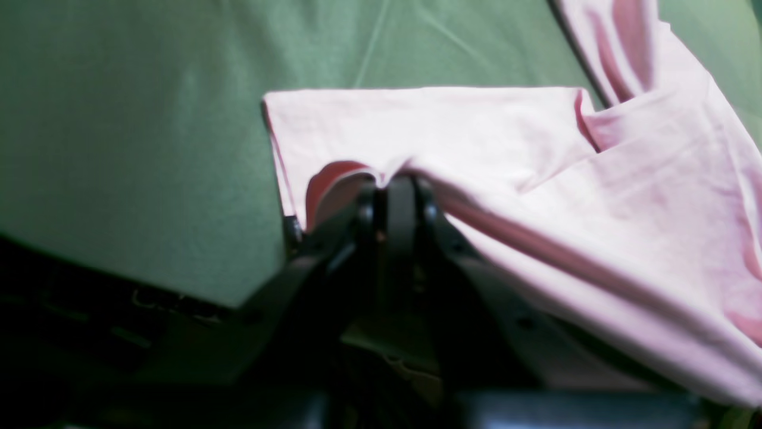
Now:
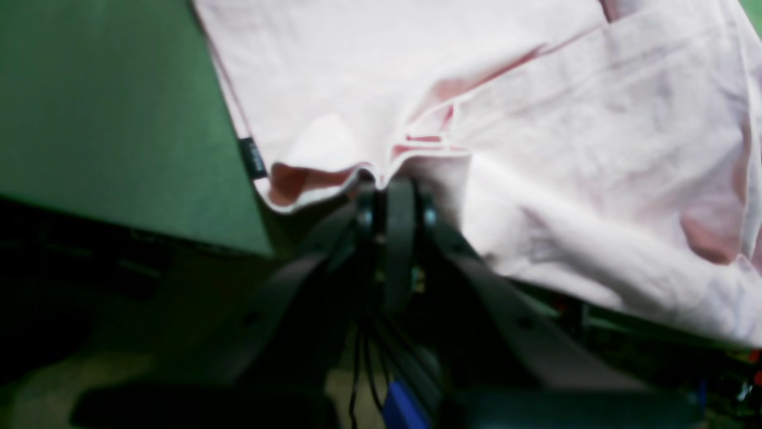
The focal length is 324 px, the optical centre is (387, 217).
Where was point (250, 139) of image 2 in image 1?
[294, 217]
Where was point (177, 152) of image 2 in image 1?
[230, 225]
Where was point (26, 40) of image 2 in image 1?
[128, 128]
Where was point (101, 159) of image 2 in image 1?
[165, 228]
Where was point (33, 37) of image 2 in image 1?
[133, 127]
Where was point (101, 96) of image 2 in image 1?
[178, 175]
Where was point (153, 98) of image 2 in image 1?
[220, 180]
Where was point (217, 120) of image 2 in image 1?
[269, 200]
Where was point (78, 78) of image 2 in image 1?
[163, 160]
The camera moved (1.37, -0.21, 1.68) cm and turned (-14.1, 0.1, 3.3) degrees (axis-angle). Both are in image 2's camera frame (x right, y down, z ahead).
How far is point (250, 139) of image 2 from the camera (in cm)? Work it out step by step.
In image 1: (294, 217)
Lens distortion: small
Corrected for the turn = (294, 217) rotated by (14.1, -0.1, -3.3) degrees = (288, 141)
Shift in x = 288 - 250 = 38 px
Pixels from centre = 288 - 387 = -99 px
Depth = (focal length × move right - pixels from centre × move ahead) / shift = (324 × 1.37 - (-99) × 1.68) / 38 = (443.88 - (-166.32)) / 38 = 610.2 / 38 = 16.1 cm
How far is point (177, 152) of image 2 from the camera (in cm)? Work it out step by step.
In image 1: (230, 225)
Lens distortion: small
Corrected for the turn = (230, 225) rotated by (14.1, -0.1, -3.3) degrees = (224, 153)
Shift in x = 224 - 177 = 47 px
Pixels from centre = 224 - 387 = -163 px
Depth = (focal length × move right - pixels from centre × move ahead) / shift = (324 × 1.37 - (-163) × 1.68) / 47 = (443.88 - (-273.84)) / 47 = 717.72 / 47 = 15.3 cm
